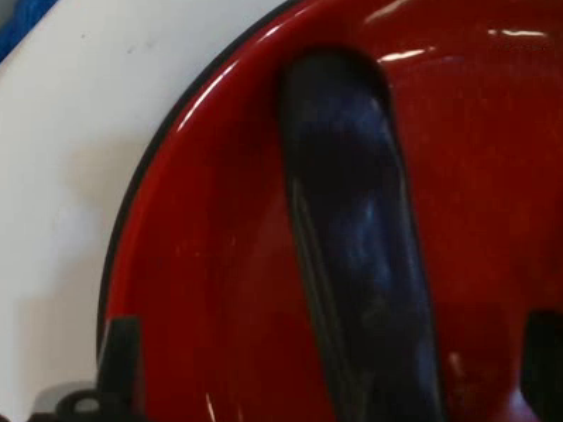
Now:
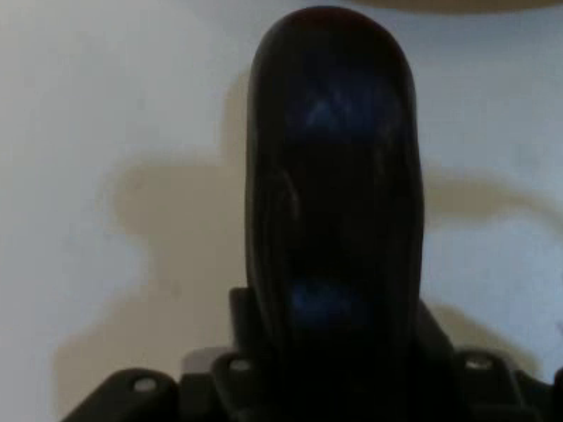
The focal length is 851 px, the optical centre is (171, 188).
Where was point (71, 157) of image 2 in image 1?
out of view
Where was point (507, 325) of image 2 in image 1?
out of view
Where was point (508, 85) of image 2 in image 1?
out of view
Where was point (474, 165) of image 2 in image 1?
out of view
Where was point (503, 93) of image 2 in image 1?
out of view
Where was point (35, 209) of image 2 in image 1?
out of view
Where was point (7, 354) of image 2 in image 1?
out of view
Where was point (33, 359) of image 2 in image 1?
out of view
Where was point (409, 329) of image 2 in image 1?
on the gripper
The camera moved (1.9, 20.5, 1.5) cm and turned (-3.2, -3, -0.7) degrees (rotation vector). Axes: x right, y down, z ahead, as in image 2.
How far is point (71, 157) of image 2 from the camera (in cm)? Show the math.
Match in image 1: out of view, so can't triangulate
Depth ≈ 28.3 cm
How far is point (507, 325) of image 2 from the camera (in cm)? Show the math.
Match in image 1: out of view, so can't triangulate
Depth ≈ 24.5 cm
